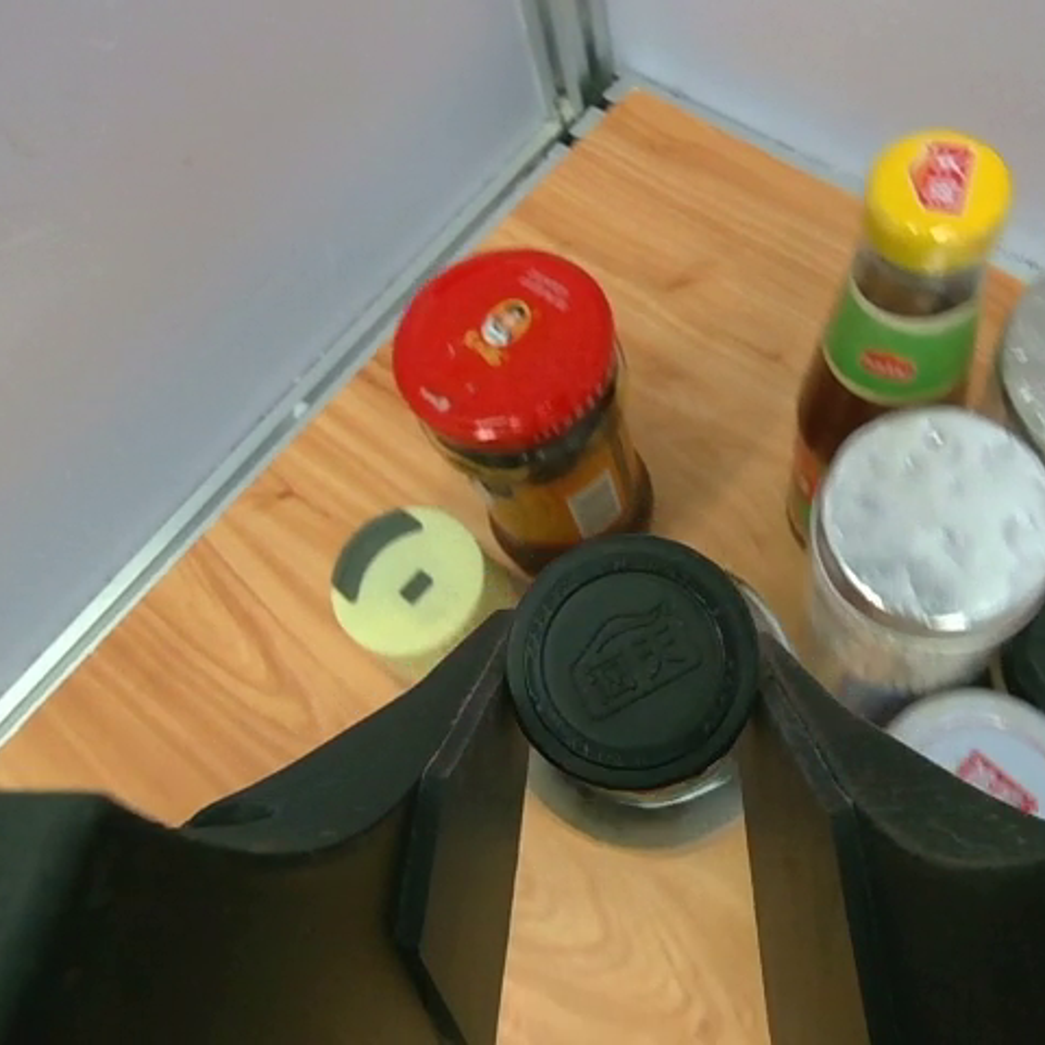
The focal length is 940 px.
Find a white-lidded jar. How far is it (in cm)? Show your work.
Location: (937, 512)
Endpoints: (830, 470), (1001, 641)
Span in the image = √((1001 − 830)² + (641 − 470)²) = 242 px
True span ≈ 5.6 cm
Depth = focal length × true span ÷ span in the image = 940 × 5.6 ÷ 242 = 21.8 cm
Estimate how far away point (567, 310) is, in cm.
27.1
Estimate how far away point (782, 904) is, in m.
0.104
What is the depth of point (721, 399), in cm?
41.0
